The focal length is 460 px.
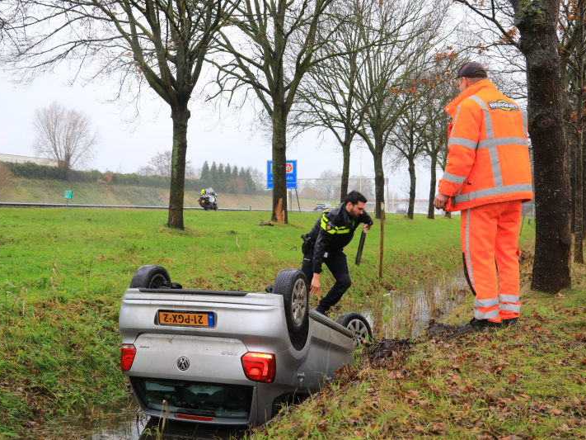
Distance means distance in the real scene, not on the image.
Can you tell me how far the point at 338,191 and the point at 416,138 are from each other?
68.0 feet

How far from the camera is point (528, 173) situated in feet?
13.9

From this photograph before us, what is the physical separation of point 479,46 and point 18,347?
9829 millimetres

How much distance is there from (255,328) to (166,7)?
11556mm

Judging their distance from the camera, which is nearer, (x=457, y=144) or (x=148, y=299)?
(x=148, y=299)

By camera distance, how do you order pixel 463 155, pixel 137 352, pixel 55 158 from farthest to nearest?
1. pixel 55 158
2. pixel 463 155
3. pixel 137 352

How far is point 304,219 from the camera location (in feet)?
72.9

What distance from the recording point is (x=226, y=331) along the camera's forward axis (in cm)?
287

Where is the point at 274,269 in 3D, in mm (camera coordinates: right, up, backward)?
(-362, -997, -9199)

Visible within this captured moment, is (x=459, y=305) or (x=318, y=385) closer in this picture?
(x=318, y=385)

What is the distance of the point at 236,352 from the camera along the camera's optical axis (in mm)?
2849

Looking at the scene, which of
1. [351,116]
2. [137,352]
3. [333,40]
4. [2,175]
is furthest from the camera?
[2,175]

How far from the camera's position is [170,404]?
310 centimetres

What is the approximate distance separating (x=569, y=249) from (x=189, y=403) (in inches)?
194

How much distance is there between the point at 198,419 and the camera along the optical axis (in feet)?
9.86

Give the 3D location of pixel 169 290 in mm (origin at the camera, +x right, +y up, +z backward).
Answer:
(-834, -479, -3100)

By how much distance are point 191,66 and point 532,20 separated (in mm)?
9163

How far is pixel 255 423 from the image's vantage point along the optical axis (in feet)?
9.61

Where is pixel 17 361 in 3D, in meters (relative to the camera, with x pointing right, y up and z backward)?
(-2.53, -1.31, -4.26)

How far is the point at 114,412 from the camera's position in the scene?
13.7 ft

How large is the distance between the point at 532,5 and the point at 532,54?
1.86 ft

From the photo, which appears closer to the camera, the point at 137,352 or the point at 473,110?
the point at 137,352

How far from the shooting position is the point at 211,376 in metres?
2.86
